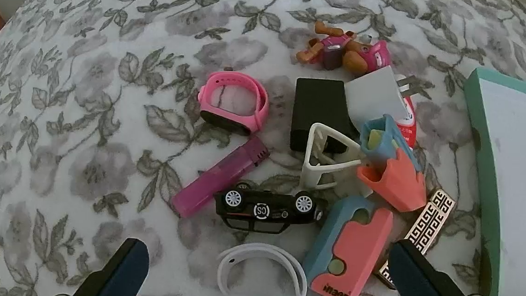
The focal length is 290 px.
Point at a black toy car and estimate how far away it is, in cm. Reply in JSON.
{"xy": [243, 208], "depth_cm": 17.2}
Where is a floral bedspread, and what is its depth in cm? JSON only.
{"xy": [73, 133], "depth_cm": 23.9}
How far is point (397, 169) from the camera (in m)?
0.147
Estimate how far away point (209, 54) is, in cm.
25.9
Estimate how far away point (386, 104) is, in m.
0.183
